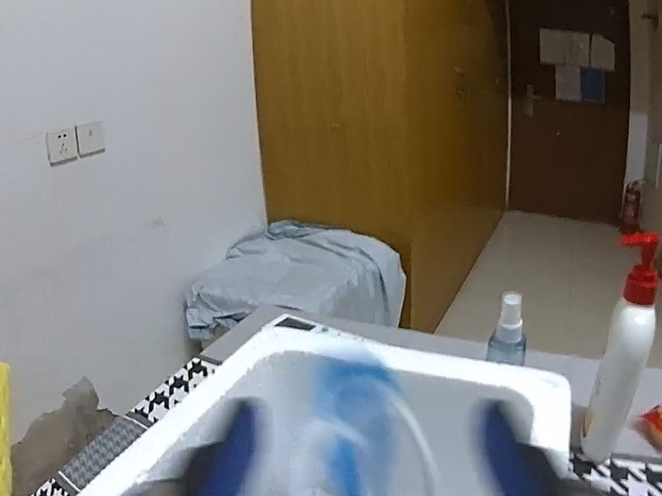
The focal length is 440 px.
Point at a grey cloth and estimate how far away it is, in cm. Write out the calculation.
Location: (294, 267)
Edges: (193, 283), (402, 269)
Span in pixels = sqrt((402 - 193)^2 + (283 - 269)^2) = 209 px
Real span ≈ 68.8 cm
Depth = focal length * real span / span in pixels = 440 * 68.8 / 209 = 144.8 cm
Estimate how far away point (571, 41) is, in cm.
288.3
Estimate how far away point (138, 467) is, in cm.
15.3
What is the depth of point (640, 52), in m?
2.650
